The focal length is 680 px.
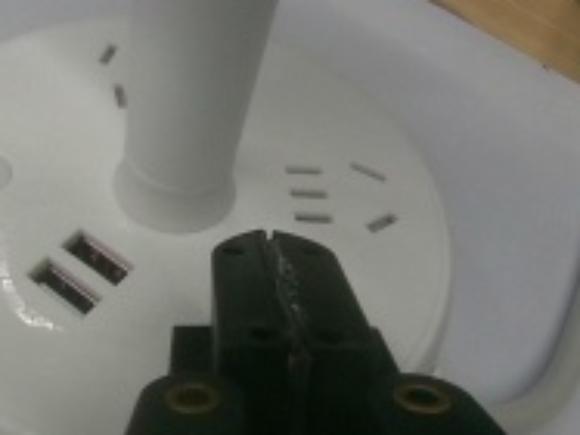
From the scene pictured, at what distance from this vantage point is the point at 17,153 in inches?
5.18

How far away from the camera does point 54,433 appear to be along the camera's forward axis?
0.327ft

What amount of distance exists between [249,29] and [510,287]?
0.112 meters

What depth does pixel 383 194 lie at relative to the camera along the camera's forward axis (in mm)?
150

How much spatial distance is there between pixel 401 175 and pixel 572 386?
2.42 inches

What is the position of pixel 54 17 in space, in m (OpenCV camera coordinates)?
(-0.074, -0.063, 0.207)

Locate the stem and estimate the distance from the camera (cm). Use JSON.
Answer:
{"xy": [206, 45], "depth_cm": 10.0}

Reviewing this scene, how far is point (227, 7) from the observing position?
9.6cm

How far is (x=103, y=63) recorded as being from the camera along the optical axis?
6.03 inches

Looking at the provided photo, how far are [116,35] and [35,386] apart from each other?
3.57 inches

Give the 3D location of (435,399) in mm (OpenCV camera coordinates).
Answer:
(15, 20, 74)

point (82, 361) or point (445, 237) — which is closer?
point (82, 361)

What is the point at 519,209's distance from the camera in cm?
20.2

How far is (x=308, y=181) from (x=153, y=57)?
51mm

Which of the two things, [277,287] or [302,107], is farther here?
[302,107]

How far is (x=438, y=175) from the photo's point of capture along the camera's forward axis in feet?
0.666

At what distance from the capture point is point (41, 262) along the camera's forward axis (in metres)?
0.117

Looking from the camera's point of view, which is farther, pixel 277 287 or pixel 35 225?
pixel 35 225
